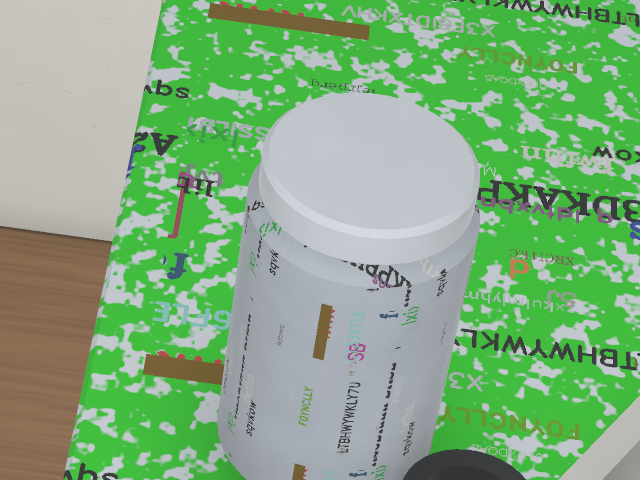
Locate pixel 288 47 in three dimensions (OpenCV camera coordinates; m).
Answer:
(-0.013, -0.081, 1.005)

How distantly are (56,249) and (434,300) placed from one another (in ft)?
4.757

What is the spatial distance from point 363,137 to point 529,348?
0.526 feet

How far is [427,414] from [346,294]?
7.8 centimetres

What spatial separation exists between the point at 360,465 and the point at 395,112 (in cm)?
11.9

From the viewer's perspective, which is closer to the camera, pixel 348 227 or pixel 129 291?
pixel 348 227

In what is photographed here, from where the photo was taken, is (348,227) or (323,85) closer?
(348,227)

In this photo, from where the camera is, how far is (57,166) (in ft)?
7.003

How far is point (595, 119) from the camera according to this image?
0.994 meters

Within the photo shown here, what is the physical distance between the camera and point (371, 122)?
30.25 inches

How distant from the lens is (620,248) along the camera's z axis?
3.075ft

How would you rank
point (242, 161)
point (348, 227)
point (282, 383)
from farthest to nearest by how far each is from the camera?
point (242, 161)
point (282, 383)
point (348, 227)

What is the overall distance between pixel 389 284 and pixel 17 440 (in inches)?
51.24

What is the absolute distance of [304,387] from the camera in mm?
775

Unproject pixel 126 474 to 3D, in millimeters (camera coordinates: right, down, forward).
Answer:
(-66, 80, 821)

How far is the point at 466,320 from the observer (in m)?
0.897

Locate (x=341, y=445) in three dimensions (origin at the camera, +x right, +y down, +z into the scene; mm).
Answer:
(7, 68, 790)

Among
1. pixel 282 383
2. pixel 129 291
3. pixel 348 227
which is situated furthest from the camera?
pixel 129 291

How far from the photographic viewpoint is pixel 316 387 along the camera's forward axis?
2.537 feet

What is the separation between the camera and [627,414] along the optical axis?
0.765 m

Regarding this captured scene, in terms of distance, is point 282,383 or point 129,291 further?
point 129,291

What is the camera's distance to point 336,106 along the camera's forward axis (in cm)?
77.2

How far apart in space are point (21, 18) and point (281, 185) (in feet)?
4.325
